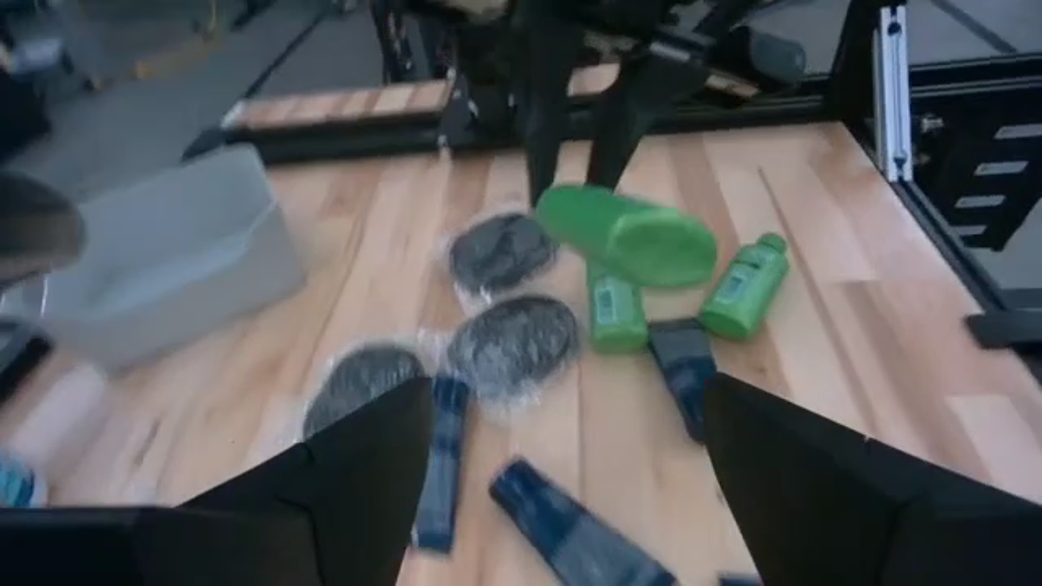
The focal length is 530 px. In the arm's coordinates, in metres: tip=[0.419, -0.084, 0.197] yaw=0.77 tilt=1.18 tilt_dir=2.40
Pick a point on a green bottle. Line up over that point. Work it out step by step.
Green bottle: at (736, 306)
Going straight down, the gripper lands: below the picture
Offset right in the picture ≈ 0.111 m
Offset up in the picture ≈ 0.191 m
Picture right, in the arm's axes = (cos(yaw), sin(yaw)) = (cos(0.77), sin(0.77)) = (0.718, 0.696)
Picture up, in the arm's axes = (-sin(yaw), cos(yaw)) = (-0.696, 0.718)
Move = offset right · picture right + offset up · picture up = 0.111 · (0.718, 0.696) + 0.191 · (-0.696, 0.718) = (-0.053, 0.214) m
Goal = tip + move = (0.419, -0.084) + (-0.053, 0.214) = (0.366, 0.130) m
Distance to move = √((-0.053)² + 0.214²) = 0.220 m
Lined up before the move (within 0.02 m)? 0.220 ≥ 0.02, so no
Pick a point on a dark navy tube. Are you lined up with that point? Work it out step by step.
Dark navy tube: at (435, 511)
Going straight down, the gripper lands: below the picture
Offset right in the picture ≈ -0.086 m
Offset up in the picture ≈ 0.069 m
Picture right, in the arm's axes = (cos(yaw), sin(yaw)) = (cos(0.77), sin(0.77)) = (0.718, 0.696)
Picture up, in the arm's axes = (-sin(yaw), cos(yaw)) = (-0.696, 0.718)
Move = offset right · picture right + offset up · picture up = -0.086 · (0.718, 0.696) + 0.069 · (-0.696, 0.718) = (-0.110, -0.010) m
Goal = tip + move = (0.419, -0.084) + (-0.110, -0.010) = (0.309, -0.094) m
Distance to move = √((-0.110)² + (-0.010)²) = 0.110 m
Lined up (within 0.02 m)? 0.110 ≥ 0.02, so no
